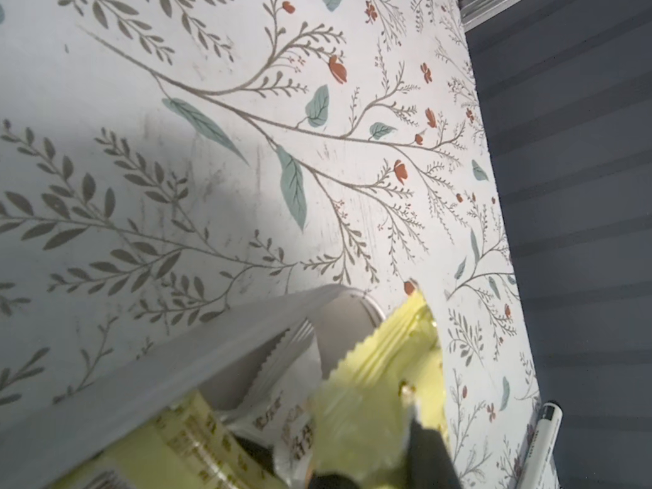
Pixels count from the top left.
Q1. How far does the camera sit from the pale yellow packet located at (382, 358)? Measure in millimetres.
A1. 102 millimetres, roughly.

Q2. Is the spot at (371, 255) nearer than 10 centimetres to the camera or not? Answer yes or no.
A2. No

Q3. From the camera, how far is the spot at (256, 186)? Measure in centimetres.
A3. About 19.7 centimetres from the camera.

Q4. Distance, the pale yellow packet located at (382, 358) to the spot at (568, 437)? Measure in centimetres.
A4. Just about 42.9 centimetres.

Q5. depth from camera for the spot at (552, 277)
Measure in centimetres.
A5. 42.8 centimetres from the camera.

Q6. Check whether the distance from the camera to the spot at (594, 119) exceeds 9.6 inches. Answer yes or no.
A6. Yes

